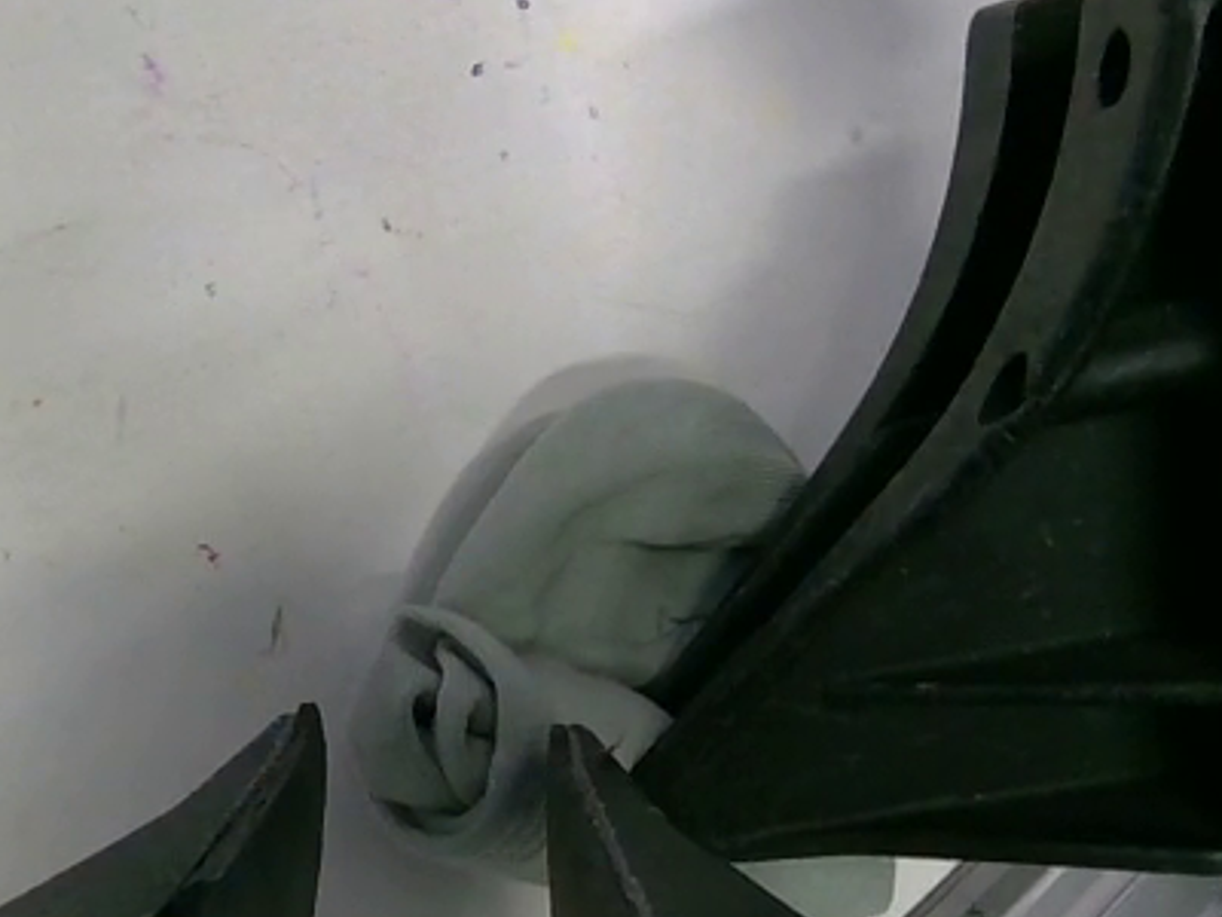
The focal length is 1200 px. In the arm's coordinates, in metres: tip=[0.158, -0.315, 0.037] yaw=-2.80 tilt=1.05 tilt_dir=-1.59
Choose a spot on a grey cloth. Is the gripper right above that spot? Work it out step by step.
Grey cloth: pixel (591, 536)
Going straight down, the gripper lands at: (344, 736)
Offset right in the picture ≈ 0.036 m
Offset up in the picture ≈ 0.031 m
Picture right, in the arm's axes = (cos(yaw), sin(yaw)) = (cos(-2.80), sin(-2.80)) = (-0.942, -0.335)
Picture up, in the arm's axes = (-sin(yaw), cos(yaw)) = (0.335, -0.942)
Move = offset right * picture right + offset up * picture up = 0.036 * (-0.942, -0.335) + 0.031 * (0.335, -0.942) = (-0.024, -0.041) m
Goal = tip + move = (0.158, -0.315) + (-0.024, -0.041) = (0.134, -0.356) m
Distance to move = sqrt((-0.024)^2 + (-0.041)^2) = 0.048 m
Lined up (within 0.02 m)? 0.048 >= 0.02, so no
